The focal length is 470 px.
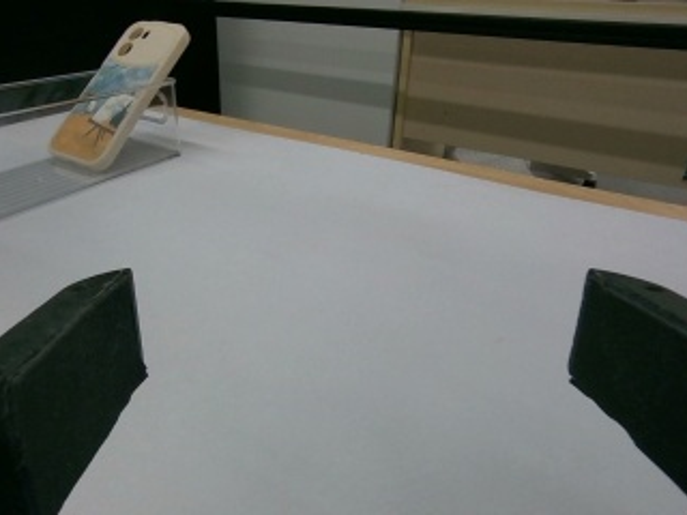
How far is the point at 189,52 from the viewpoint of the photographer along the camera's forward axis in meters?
1.537

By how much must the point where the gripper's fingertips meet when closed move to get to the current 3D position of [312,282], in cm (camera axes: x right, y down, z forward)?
(-2.0, 0.9, 16.9)

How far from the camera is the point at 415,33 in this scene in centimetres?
140.8

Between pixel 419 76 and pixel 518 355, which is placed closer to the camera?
pixel 518 355

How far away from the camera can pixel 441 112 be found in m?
1.490

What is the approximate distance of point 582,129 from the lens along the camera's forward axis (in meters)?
1.330

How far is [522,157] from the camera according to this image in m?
1.443

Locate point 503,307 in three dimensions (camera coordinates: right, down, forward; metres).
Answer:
(0.090, 0.029, 0.271)

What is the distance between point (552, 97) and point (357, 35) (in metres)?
0.608

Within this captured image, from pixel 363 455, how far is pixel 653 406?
128 millimetres

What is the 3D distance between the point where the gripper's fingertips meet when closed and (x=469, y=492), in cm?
10.9

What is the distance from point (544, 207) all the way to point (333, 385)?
264mm

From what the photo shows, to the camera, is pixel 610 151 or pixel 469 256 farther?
pixel 610 151

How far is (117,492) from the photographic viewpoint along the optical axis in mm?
162

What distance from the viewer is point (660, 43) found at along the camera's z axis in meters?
0.902

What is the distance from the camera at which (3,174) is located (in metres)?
0.384

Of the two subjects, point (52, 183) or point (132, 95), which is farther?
point (132, 95)

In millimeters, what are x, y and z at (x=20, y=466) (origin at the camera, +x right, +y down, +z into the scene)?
(-42, 27, 57)

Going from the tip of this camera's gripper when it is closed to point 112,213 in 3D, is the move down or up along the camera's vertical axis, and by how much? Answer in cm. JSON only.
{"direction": "up", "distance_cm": 4.0}

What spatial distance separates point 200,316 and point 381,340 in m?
0.097

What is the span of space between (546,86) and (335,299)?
128.7cm

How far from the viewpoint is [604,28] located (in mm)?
931

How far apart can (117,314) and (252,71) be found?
1.786 meters

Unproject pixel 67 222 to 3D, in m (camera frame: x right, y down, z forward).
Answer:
(-0.204, -0.026, 0.331)

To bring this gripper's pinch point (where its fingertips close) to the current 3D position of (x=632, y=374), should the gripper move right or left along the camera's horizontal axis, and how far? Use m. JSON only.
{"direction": "right", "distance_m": 0.044}

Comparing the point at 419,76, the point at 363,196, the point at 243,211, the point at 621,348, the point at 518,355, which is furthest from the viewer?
the point at 419,76

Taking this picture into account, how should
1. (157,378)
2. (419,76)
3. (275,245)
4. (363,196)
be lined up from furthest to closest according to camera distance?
(419,76)
(363,196)
(275,245)
(157,378)
